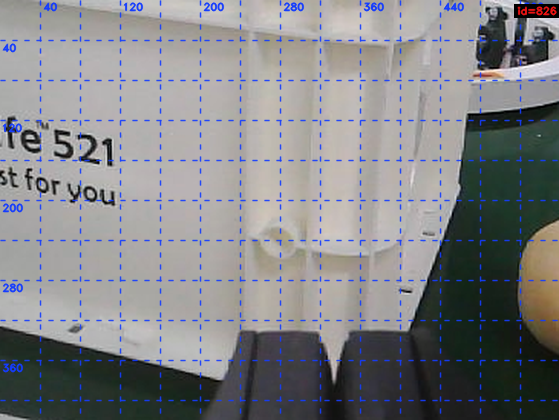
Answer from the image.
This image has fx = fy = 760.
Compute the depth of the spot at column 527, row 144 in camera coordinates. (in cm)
68.9
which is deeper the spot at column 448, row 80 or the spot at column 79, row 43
spot at column 448, row 80
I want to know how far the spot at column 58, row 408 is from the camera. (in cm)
34.7
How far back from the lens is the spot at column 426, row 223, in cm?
51.2
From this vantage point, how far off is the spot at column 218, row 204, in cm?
34.3
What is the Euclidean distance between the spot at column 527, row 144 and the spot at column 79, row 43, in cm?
47.7
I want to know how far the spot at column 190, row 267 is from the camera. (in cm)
36.2
